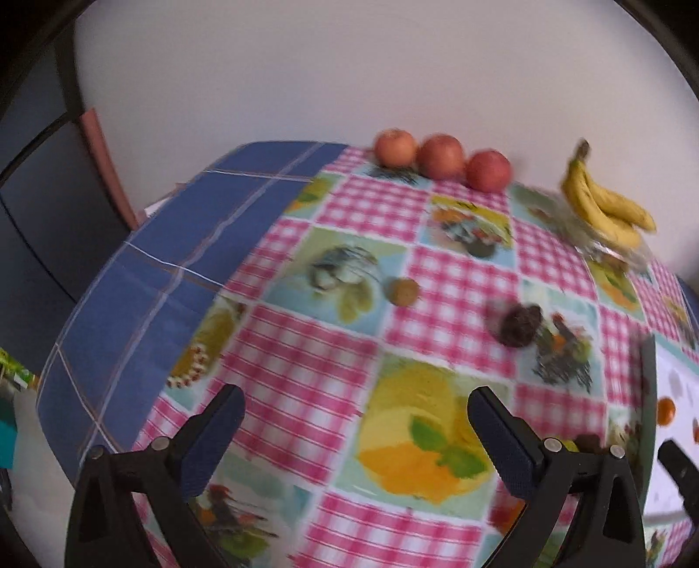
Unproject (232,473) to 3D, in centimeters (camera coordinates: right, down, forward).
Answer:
(-9.1, 12.4, 15.7)

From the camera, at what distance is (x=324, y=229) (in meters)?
0.301

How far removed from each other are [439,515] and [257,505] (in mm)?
130

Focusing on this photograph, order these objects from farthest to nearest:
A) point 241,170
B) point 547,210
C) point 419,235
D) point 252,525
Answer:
point 241,170 → point 547,210 → point 419,235 → point 252,525

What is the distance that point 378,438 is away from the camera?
0.576ft

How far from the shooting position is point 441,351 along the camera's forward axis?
213mm

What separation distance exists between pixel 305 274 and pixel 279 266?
3.2 cm

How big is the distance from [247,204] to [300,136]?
0.822ft

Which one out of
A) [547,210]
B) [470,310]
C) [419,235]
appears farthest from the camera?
[547,210]

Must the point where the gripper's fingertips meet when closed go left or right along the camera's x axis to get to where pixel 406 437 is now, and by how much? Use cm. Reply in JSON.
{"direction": "right", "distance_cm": 3.8}

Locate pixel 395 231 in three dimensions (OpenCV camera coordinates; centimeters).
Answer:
(4.7, -8.6, 29.3)

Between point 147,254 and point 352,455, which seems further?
point 147,254

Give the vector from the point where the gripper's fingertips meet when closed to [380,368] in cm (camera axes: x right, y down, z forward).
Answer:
(2.1, 1.3, 7.6)

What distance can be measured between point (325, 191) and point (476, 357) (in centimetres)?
28.2

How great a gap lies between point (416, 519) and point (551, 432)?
132mm

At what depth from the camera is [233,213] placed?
1.110 feet

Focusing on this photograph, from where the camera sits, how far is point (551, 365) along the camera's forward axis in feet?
0.644

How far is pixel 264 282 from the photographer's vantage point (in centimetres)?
26.0

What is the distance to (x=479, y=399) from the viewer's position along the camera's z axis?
92mm

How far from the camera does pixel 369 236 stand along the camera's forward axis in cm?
29.1

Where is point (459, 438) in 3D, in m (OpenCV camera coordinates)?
(0.078, 0.098, 0.171)

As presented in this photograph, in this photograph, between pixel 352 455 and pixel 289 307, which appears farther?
pixel 289 307

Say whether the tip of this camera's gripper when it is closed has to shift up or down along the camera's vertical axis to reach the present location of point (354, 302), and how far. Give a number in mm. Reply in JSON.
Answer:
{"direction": "up", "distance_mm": 39}

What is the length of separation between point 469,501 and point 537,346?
6.01 inches

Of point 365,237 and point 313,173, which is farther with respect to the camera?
point 313,173

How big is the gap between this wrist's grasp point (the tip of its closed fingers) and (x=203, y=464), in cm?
8.3

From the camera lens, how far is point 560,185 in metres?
0.284
